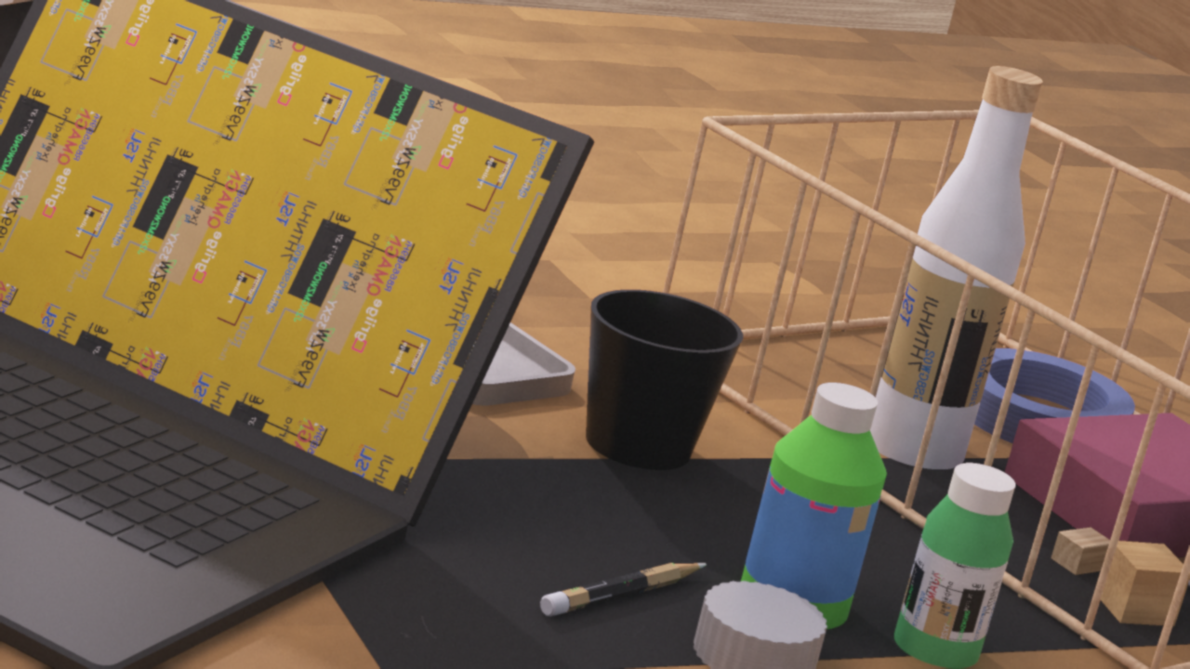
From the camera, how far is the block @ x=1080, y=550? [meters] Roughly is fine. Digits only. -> 1.4
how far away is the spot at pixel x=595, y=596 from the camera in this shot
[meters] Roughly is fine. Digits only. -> 1.3
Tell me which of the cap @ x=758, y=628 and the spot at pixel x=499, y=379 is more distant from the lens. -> spot at pixel x=499, y=379
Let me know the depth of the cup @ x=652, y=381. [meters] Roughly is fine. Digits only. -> 1.4
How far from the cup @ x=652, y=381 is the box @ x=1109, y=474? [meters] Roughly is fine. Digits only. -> 0.3
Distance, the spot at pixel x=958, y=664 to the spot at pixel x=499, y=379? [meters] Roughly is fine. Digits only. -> 0.3
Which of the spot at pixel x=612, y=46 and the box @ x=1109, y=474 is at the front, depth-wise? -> box @ x=1109, y=474
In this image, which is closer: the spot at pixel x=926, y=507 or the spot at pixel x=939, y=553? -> spot at pixel x=939, y=553
